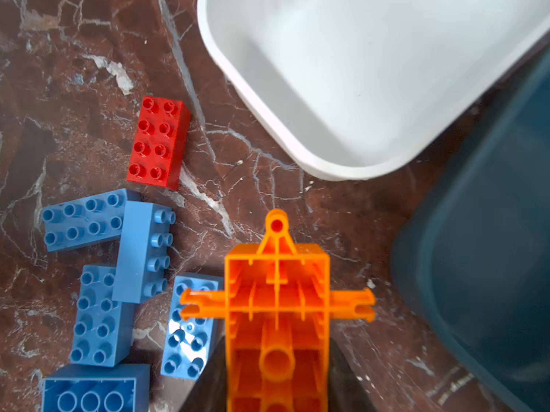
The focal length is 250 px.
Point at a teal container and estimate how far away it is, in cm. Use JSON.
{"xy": [513, 253], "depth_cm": 18.8}
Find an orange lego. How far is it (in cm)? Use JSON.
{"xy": [276, 303], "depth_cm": 7.3}
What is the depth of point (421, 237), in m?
0.13
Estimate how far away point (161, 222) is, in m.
0.18
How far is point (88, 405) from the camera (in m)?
0.17
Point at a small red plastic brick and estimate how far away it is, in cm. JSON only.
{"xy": [164, 118], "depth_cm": 19.2}
